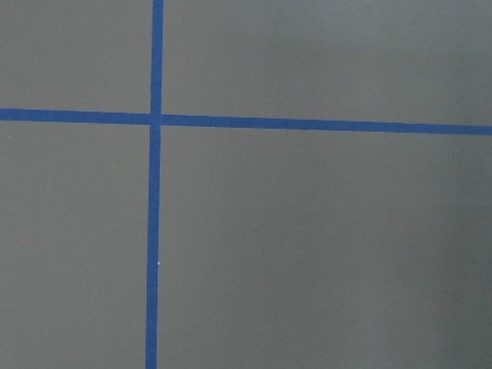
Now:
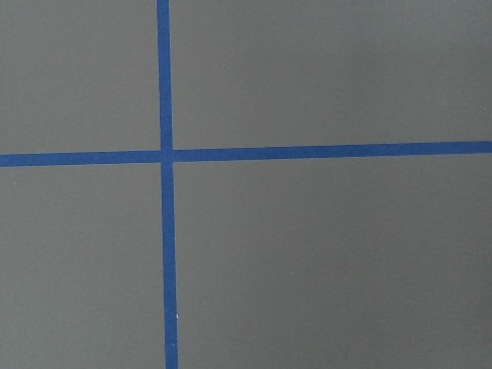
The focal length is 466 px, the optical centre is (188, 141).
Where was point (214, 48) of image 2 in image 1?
[201, 27]
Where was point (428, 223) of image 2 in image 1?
[360, 185]
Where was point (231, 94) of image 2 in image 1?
[213, 68]
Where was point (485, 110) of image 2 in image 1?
[405, 98]
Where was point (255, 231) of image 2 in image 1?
[228, 188]
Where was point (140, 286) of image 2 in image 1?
[126, 235]
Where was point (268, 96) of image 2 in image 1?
[244, 73]
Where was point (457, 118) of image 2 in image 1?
[385, 103]
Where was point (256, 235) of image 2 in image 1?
[228, 192]
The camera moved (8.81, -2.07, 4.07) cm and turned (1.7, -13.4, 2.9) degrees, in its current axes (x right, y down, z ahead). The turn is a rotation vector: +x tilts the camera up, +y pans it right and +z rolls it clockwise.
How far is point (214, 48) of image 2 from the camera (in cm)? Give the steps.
In image 1: (201, 27)
Lens distortion: small
Without the rotation = (201, 27) rotated by (-1.7, 13.4, -2.9) degrees = (307, 35)
Shift in x = 307 - 214 = 93 px
Pixels from centre = 307 - 188 = 119 px
Depth = (focal length * move right - pixels from centre * move ahead) / shift = (466 * 8.81 - 119 * 4.07) / 93 = (4105.46 - 484.33) / 93 = 3621.13 / 93 = 38.9 cm
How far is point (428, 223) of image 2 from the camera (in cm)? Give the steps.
In image 1: (360, 185)
Lens distortion: small
Without the rotation = (360, 185) rotated by (-1.7, 13.4, -2.9) degrees = (502, 193)
Shift in x = 502 - 428 = 74 px
Pixels from centre = 502 - 188 = 314 px
Depth = (focal length * move right - pixels from centre * move ahead) / shift = (466 * 8.81 - 314 * 4.07) / 74 = (4105.46 - 1277.98) / 74 = 2827.48 / 74 = 38.2 cm
